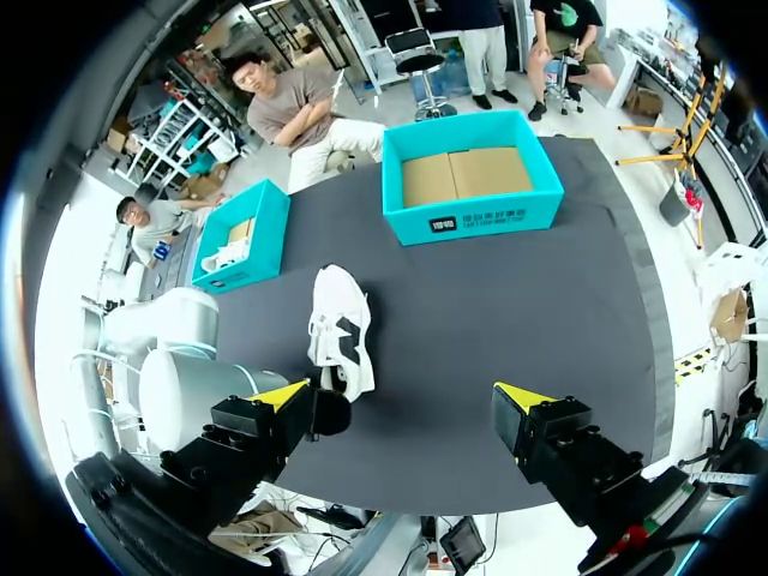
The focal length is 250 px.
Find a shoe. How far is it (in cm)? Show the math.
Pixel: (339, 328)
Edges: (308, 335), (366, 331)
Apparent size = √((366 - 308)² + (335 - 331)²) = 58 px
Physical size ≈ 11.9 cm
Depth = focal length × physical size / apparent size = 250 × 11.9 / 58 = 51.3 cm
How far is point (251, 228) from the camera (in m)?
0.814
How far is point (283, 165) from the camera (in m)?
2.204
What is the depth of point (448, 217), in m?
0.496
